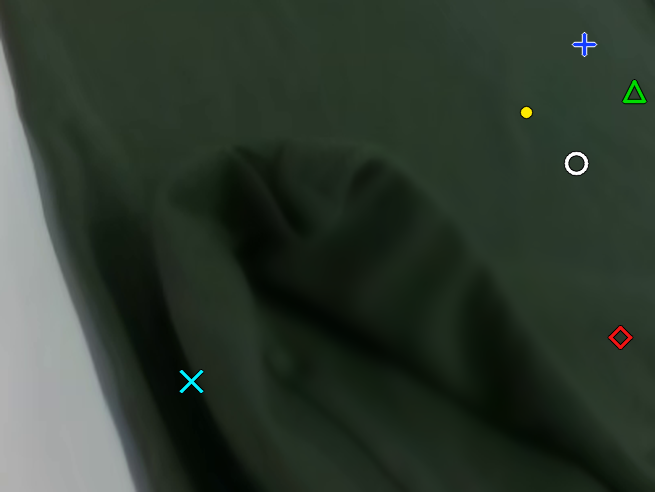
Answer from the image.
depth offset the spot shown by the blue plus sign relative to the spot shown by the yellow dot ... 0.112 m.
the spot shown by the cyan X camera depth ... 0.233 m.
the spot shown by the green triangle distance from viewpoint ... 0.563 m.
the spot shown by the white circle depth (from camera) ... 0.447 m.
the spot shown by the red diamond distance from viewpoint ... 0.367 m.
